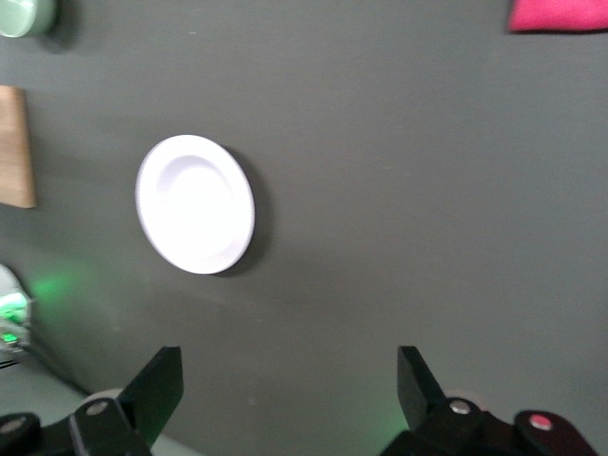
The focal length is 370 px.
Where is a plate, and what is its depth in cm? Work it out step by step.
Location: (193, 190)
Endpoints: (195, 136), (195, 273)
Apparent size = 273 - 136 = 137 px
True size ~ 21.8 cm
Depth = focal length * true size / apparent size = 370 * 21.8 / 137 = 58.9 cm
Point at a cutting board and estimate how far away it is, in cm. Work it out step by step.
Location: (15, 161)
Endpoints: (17, 88), (17, 206)
Apparent size = 206 - 88 = 118 px
True size ~ 24.0 cm
Depth = focal length * true size / apparent size = 370 * 24.0 / 118 = 75.3 cm
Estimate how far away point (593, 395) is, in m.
0.455
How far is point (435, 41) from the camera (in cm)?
43.2
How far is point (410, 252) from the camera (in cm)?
49.9
